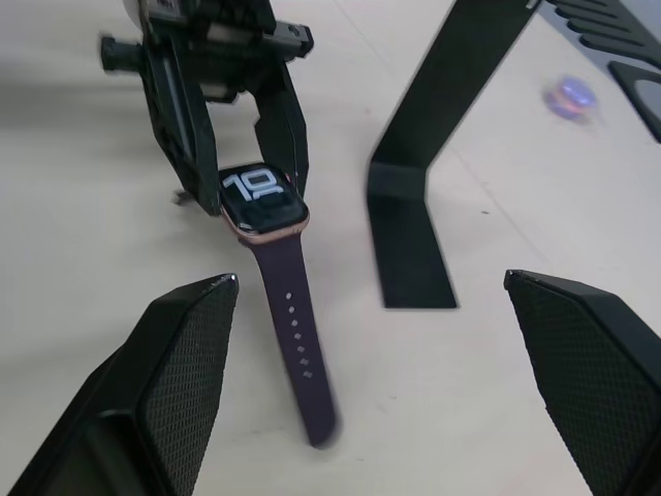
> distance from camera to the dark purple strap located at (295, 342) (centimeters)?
The range from the camera to the dark purple strap located at (295, 342) is 17.0 cm.
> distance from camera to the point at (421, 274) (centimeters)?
The range from the camera to the point at (421, 274) is 27.8 cm.
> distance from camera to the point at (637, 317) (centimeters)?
The range from the camera to the point at (637, 317) is 6.8 cm.
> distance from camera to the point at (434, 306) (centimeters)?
The range from the camera to the point at (434, 306) is 26.4 cm.
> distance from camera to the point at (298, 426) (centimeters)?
The range from the camera to the point at (298, 426) is 19.7 cm.
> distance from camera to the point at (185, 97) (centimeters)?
The range from the camera to the point at (185, 97) is 15.3 cm.
